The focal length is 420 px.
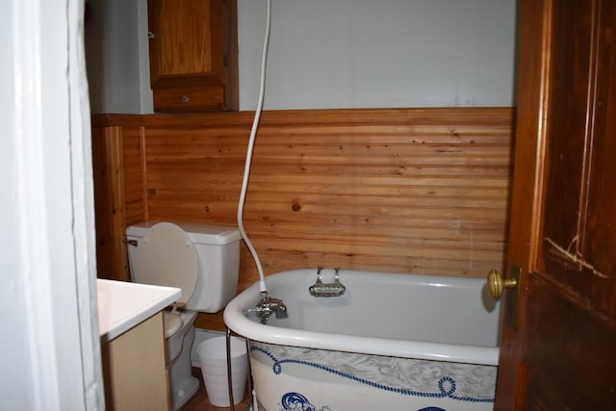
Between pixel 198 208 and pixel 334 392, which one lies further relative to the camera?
pixel 198 208

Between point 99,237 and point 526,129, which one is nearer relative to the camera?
point 526,129

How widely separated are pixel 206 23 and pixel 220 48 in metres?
0.14

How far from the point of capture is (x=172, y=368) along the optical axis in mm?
2176

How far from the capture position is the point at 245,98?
2.31 m

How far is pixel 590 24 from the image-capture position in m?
0.63

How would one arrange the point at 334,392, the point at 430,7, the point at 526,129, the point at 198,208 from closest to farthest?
the point at 526,129
the point at 334,392
the point at 430,7
the point at 198,208

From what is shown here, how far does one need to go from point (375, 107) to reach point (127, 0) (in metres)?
1.50

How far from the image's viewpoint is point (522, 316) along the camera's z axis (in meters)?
0.82

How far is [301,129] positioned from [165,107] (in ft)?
2.48

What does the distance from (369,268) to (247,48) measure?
1.36 meters

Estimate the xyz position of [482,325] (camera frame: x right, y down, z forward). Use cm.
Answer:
(84, 58, 202)

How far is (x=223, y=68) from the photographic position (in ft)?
7.04

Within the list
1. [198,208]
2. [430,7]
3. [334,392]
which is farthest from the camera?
[198,208]

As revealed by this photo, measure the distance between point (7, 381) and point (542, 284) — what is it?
0.81m

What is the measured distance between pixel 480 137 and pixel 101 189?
6.47 ft

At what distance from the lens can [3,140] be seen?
436 millimetres

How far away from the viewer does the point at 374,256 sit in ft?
7.38

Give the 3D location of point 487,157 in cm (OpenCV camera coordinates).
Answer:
(88, -24, 206)

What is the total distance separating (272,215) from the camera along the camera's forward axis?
2.35 m

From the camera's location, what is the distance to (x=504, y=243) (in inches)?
82.8

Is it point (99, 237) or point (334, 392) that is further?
point (99, 237)

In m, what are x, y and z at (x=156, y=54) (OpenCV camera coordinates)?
(-0.81, -0.81, 2.23)
